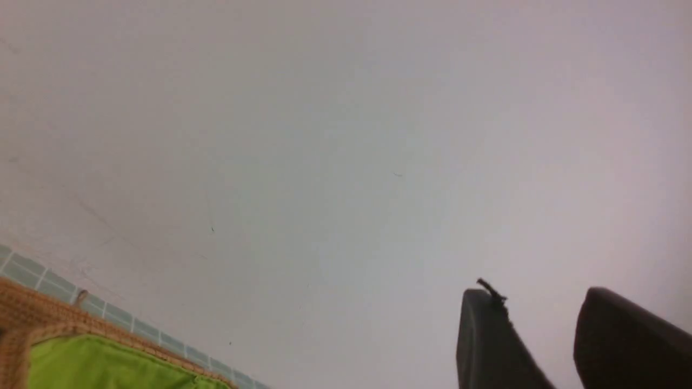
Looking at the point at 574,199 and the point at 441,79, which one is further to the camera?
the point at 574,199

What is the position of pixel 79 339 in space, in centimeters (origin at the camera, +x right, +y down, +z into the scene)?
(-23.9, 12.3, 43.5)

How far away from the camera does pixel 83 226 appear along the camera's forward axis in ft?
2.031

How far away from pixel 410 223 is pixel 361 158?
0.129m

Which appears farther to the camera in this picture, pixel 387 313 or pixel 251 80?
pixel 387 313

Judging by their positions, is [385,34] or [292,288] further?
[292,288]

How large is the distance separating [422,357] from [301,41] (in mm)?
551

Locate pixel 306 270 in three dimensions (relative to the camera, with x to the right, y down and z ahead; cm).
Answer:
(-6.2, 10.2, 70.8)

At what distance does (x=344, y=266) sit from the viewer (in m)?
0.716

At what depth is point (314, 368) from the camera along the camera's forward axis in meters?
0.797

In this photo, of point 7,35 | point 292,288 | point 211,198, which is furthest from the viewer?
point 292,288

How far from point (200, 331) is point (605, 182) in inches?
25.09

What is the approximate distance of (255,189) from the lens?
0.634 metres

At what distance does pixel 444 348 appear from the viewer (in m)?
0.828

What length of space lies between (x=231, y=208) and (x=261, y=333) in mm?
219

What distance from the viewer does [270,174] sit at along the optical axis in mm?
628

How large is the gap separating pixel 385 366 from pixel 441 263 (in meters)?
0.215

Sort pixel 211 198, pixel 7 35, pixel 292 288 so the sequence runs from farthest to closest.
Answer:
pixel 292 288, pixel 211 198, pixel 7 35

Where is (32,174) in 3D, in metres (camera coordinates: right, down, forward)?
(-0.374, -0.031, 0.580)

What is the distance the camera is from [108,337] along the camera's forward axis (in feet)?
1.501

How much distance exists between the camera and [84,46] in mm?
530

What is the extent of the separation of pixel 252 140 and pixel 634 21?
0.508 meters

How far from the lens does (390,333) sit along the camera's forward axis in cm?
79.1
